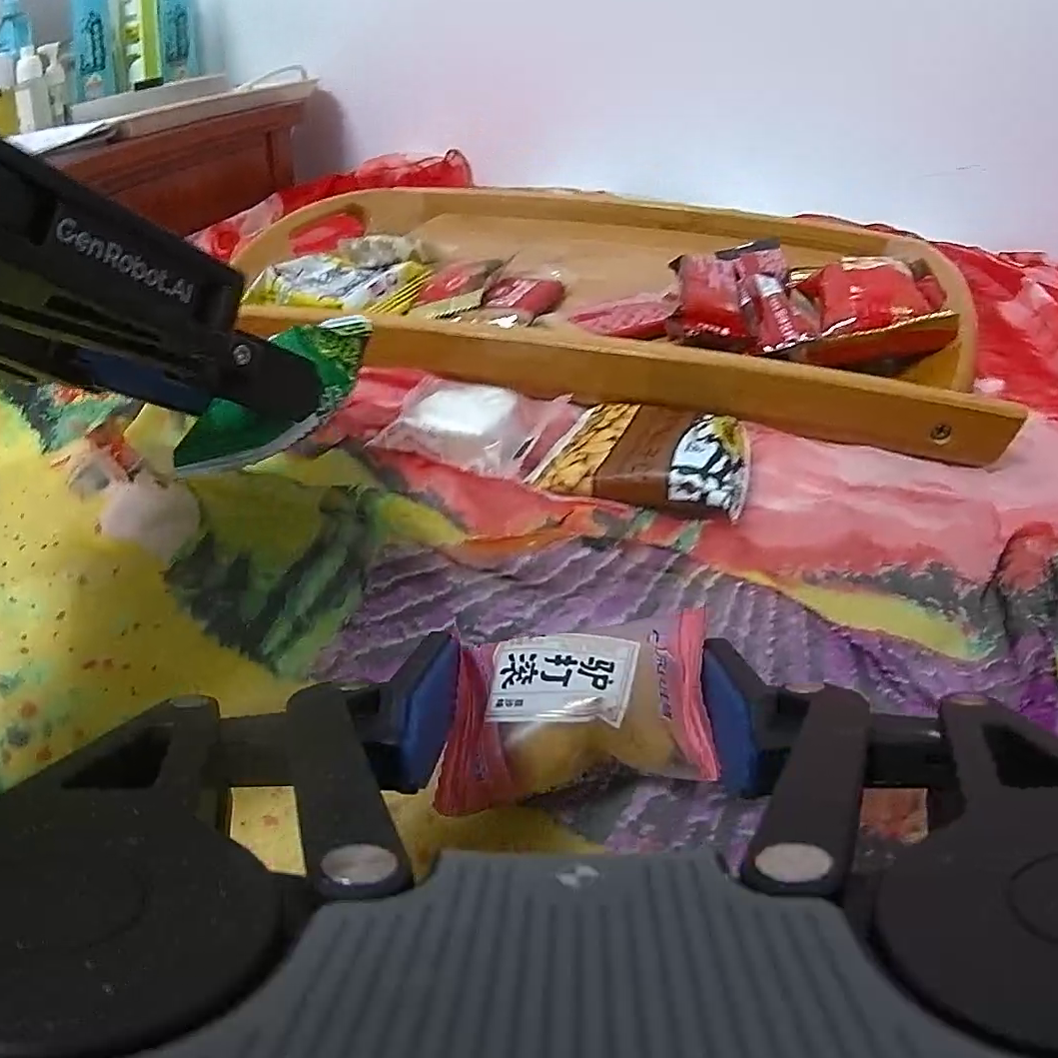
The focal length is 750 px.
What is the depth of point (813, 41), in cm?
60.3
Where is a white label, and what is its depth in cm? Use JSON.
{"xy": [546, 679], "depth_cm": 13.2}
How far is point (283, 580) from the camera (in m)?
0.209
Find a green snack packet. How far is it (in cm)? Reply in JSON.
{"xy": [230, 436], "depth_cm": 19.9}
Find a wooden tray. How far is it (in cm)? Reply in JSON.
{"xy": [607, 247], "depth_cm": 43.5}
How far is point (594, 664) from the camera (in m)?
0.133
